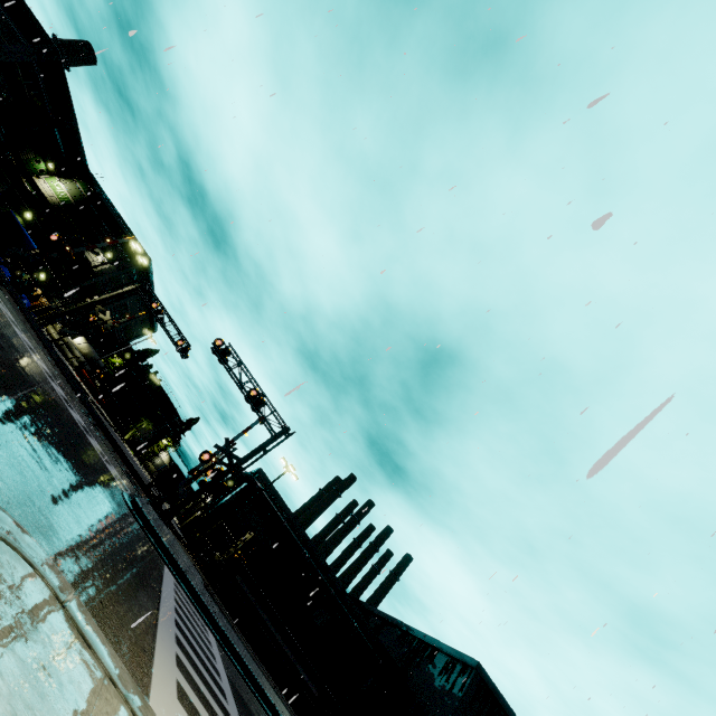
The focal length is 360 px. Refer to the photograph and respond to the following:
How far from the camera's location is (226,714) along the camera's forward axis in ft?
20.9

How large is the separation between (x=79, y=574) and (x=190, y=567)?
51.7ft

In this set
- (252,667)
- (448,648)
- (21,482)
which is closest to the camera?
(21,482)

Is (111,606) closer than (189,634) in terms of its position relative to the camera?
Yes

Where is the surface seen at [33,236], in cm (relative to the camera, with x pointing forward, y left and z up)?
(3822, 3470, 1296)

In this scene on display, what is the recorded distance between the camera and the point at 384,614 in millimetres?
54906

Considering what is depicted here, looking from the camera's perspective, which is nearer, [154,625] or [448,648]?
[154,625]

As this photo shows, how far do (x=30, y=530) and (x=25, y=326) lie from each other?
23.8 m

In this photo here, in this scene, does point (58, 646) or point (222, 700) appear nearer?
point (58, 646)

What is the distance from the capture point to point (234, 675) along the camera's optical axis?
1034 cm

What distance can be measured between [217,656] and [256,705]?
2.64m

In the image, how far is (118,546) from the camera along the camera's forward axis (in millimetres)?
6758

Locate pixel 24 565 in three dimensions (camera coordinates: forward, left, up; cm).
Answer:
(224, 209, -130)

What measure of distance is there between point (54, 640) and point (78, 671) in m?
0.24

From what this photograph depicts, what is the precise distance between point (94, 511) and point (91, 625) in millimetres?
5343

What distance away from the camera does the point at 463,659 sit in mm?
39656

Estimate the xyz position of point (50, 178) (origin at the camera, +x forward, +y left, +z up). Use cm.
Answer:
(4872, 4179, 2444)

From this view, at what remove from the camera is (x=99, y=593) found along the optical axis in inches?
165

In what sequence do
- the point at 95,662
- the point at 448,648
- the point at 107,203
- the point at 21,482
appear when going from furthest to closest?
the point at 107,203, the point at 448,648, the point at 21,482, the point at 95,662

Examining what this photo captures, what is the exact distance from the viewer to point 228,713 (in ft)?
21.7

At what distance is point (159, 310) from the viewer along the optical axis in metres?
32.2

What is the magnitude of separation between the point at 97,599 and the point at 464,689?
48.1 metres

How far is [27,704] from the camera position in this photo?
1.52m
